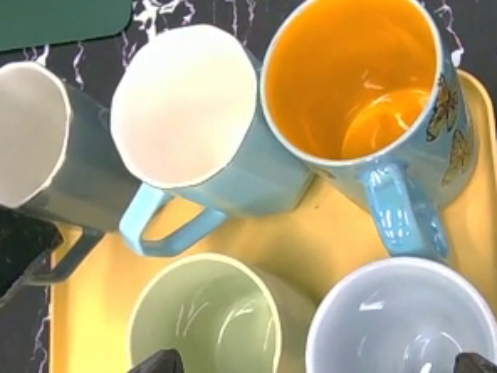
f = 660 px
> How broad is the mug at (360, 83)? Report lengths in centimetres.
The breadth of the mug at (360, 83) is about 7.3 centimetres.
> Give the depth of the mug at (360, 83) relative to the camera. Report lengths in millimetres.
The mug at (360, 83) is at a depth of 367 millimetres.
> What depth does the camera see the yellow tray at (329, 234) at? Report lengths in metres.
The estimated depth of the yellow tray at (329, 234) from the camera is 0.403 metres.
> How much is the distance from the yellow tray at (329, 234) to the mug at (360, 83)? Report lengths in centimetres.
The distance of the yellow tray at (329, 234) from the mug at (360, 83) is about 9.1 centimetres.
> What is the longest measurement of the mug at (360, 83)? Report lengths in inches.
The estimate for the length of the mug at (360, 83) is 5.0 inches.
